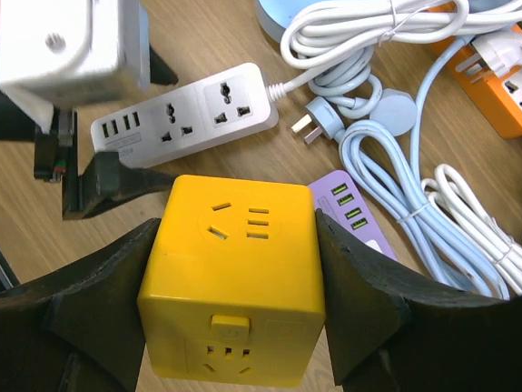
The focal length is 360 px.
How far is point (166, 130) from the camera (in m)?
0.29
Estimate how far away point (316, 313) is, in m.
0.11
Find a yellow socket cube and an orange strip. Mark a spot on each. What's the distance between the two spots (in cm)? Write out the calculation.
Yellow socket cube: at (235, 274), depth: about 11.5 cm
Orange strip: at (497, 83), depth: about 28.3 cm
Difference across the image: about 22.8 cm
Depth difference = 28.3 - 11.5 = 16.8 cm
Straight-line distance = sqrt(difference across the image^2 + depth difference^2) = sqrt(22.8^2 + 16.8^2) = 28.3 cm
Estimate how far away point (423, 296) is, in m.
0.07
